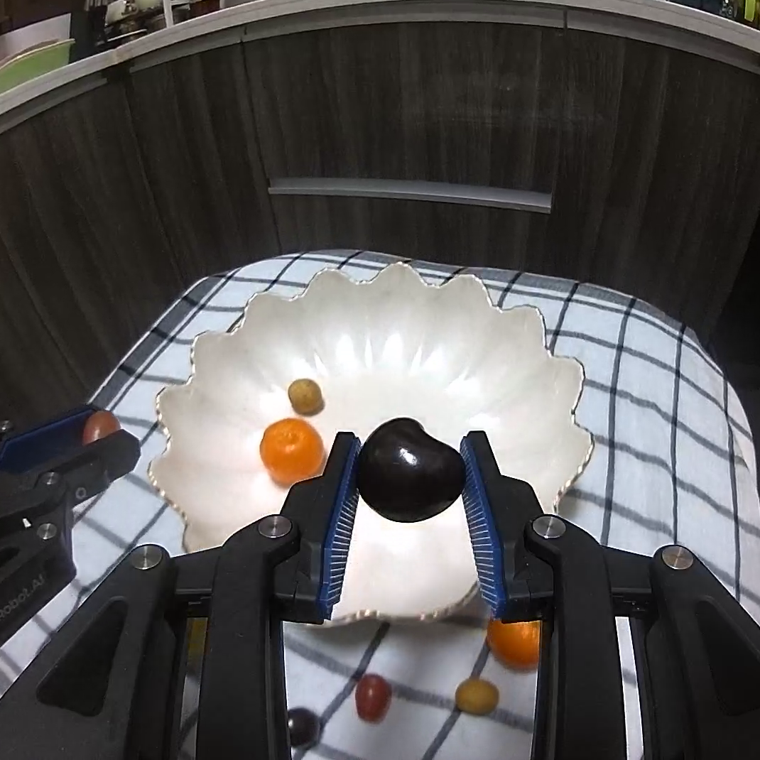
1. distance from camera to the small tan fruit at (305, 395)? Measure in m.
Its depth is about 0.319 meters.
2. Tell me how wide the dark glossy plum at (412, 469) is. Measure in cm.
2.8 centimeters
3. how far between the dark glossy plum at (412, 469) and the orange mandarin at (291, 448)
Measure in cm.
Somewhere around 18.5 centimeters.
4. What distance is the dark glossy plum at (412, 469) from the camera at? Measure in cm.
10.5 centimeters or so.
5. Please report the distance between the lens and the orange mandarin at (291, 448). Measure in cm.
Looks like 26.8 centimeters.
